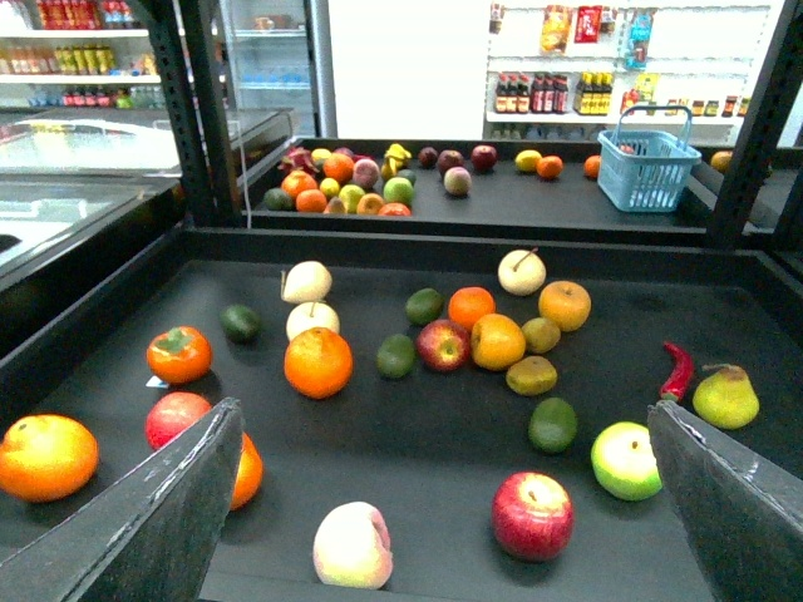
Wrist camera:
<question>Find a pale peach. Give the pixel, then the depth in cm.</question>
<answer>x=353, y=546, 46 cm</answer>
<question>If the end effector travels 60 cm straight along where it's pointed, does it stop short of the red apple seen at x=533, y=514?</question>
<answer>Nope</answer>
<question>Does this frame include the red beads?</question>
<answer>Nope</answer>
